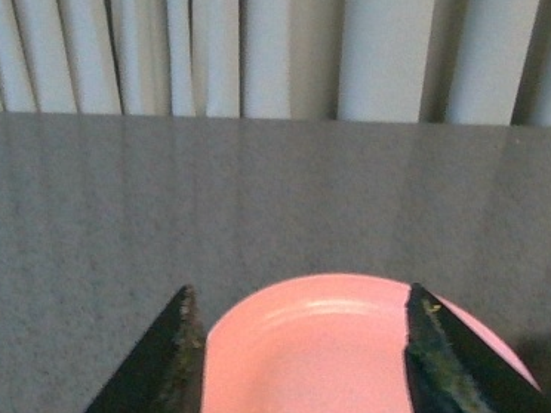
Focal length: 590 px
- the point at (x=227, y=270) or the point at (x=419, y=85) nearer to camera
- the point at (x=227, y=270)
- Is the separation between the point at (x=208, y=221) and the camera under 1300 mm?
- yes
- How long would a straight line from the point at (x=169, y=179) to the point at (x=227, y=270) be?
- 151 mm
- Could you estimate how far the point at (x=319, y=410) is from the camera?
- 348 mm
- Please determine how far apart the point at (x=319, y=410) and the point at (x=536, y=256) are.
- 253 mm
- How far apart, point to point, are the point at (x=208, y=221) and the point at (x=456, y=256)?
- 209 mm
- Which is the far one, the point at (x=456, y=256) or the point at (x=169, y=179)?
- the point at (x=169, y=179)
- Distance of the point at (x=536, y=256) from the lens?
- 499 mm
